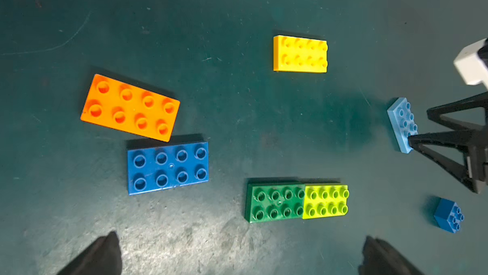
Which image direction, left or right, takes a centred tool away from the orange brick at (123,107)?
right
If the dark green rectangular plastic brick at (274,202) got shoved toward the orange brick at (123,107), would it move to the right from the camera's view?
no
